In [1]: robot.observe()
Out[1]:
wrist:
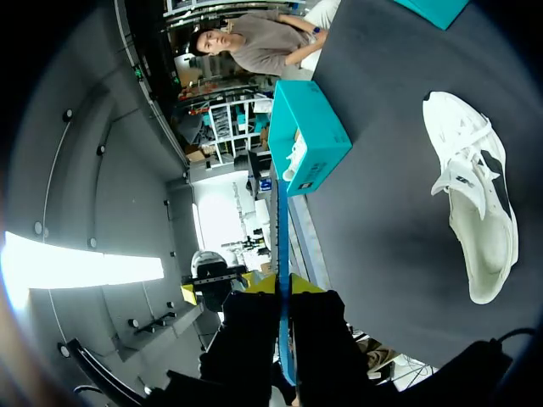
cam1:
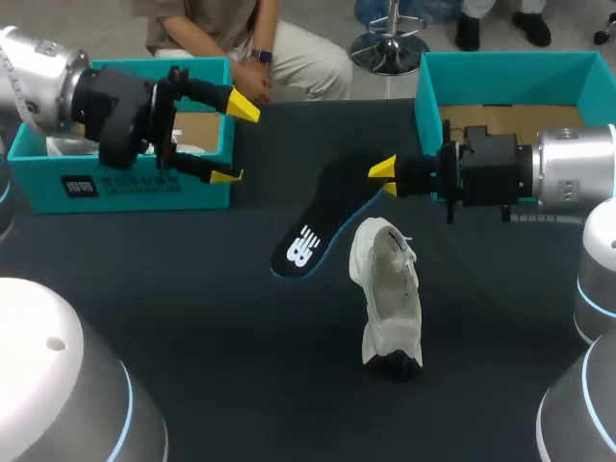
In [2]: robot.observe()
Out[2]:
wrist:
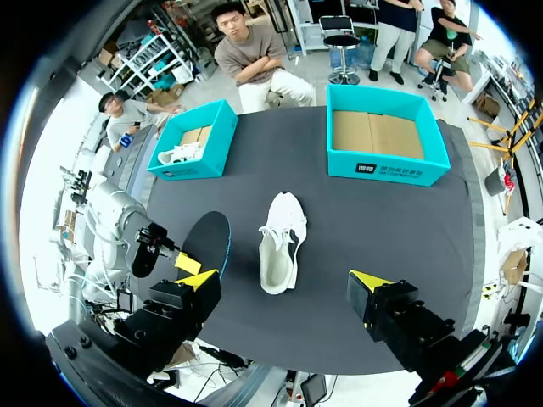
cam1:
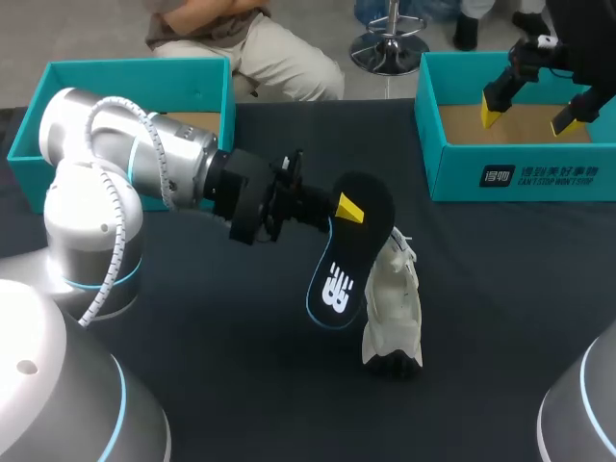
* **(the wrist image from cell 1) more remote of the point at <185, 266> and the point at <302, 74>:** The point at <185, 266>
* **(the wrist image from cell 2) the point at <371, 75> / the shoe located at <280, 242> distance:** 2.25 metres
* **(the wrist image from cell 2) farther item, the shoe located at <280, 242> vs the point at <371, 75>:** The point at <371, 75>
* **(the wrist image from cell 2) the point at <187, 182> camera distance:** 0.70 metres
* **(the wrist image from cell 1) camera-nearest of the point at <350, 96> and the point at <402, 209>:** The point at <402, 209>
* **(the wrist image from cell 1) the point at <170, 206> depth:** 4.65 metres
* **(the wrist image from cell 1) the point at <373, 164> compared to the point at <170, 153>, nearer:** The point at <373, 164>
